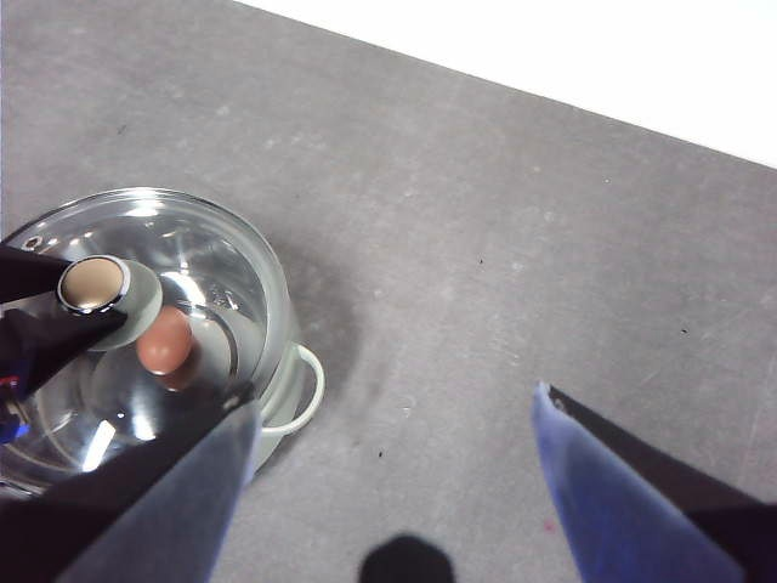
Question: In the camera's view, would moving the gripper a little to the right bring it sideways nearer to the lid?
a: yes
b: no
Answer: b

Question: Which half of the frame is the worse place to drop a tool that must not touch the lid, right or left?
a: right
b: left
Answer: b

